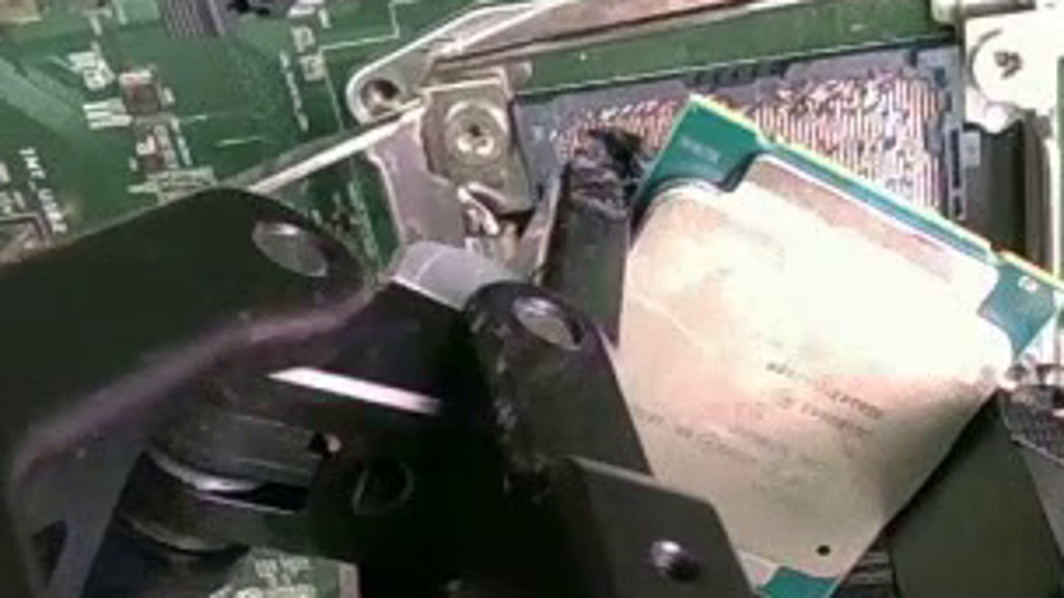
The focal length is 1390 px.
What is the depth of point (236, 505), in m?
0.108
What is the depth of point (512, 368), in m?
0.112
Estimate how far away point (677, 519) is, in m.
0.095
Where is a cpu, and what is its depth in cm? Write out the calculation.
Position in the image: (803, 382)
Edges: (624, 284), (945, 456)
Size in pixels = sqrt((945 - 624)^2 + (456 - 284)^2) = 364 px
Real size ≈ 4.0 cm
Depth = focal length * real size / size in pixels = 1390 * 4.0 / 364 = 15.3 cm
